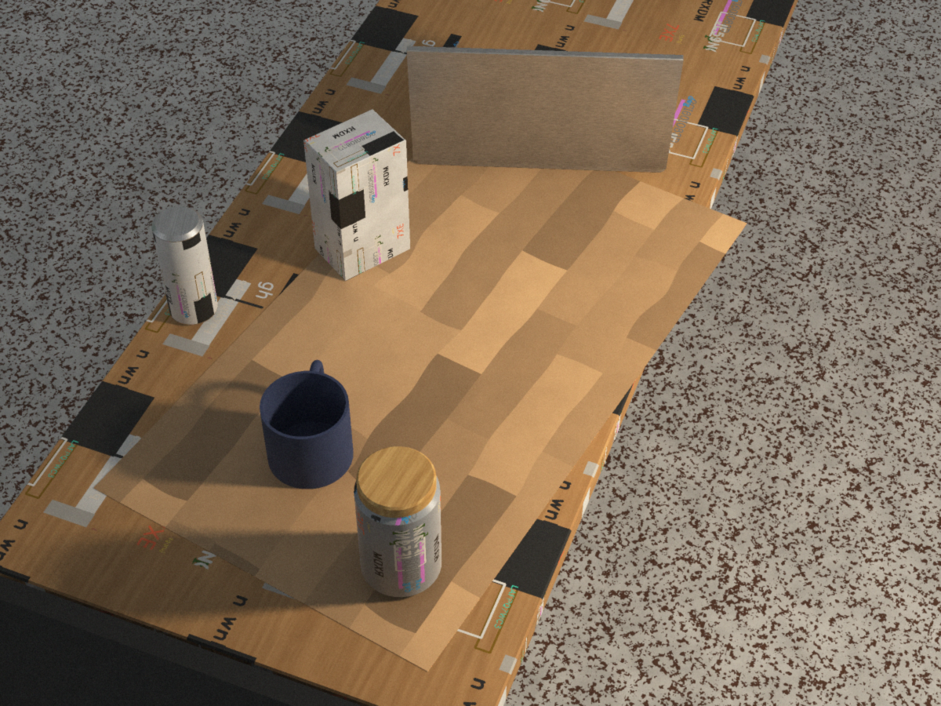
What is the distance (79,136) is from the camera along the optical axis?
3.041m

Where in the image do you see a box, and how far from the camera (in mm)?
(358,194), 1627 mm

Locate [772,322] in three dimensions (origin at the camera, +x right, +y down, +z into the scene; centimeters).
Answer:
(53.8, -5.4, 270.5)

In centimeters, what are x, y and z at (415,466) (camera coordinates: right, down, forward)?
(-4.9, 10.1, 135.5)

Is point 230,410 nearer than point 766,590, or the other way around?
point 230,410

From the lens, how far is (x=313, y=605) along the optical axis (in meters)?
1.424

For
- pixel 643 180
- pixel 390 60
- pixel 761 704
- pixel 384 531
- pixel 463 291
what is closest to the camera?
pixel 384 531

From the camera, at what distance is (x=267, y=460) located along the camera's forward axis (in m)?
1.529

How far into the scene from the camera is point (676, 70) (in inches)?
66.06

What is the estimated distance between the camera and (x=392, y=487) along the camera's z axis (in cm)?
133.9

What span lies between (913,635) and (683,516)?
39.0cm

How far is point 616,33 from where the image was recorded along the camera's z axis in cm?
201.4

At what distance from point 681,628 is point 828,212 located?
0.984 meters

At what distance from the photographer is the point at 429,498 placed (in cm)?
133.9

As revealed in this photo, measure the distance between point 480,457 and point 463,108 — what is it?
0.439m

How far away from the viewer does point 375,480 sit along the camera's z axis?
4.410 ft

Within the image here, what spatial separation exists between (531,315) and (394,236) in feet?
0.594

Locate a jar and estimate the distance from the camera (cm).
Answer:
(398,521), 133.6 cm

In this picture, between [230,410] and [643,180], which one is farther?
[643,180]
